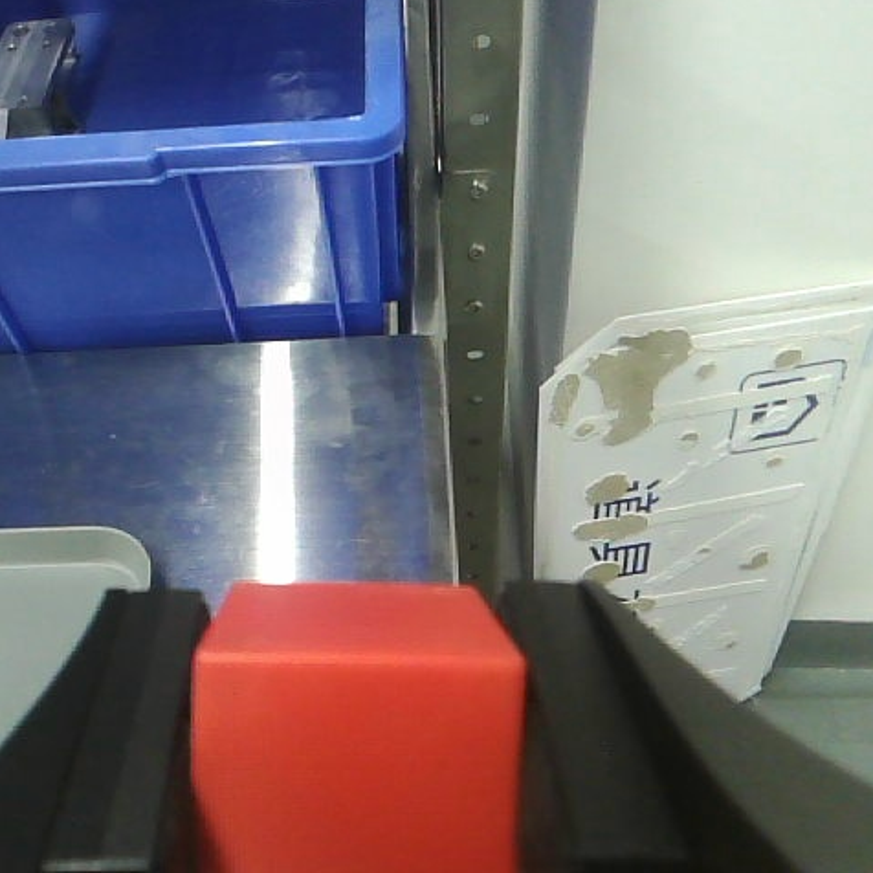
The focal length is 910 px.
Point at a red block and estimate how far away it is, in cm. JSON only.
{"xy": [362, 725], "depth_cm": 8.9}
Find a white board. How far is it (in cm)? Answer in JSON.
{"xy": [719, 472], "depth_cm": 90.0}
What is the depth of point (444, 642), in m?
0.094
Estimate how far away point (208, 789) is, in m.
0.089
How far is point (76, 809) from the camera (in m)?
0.076
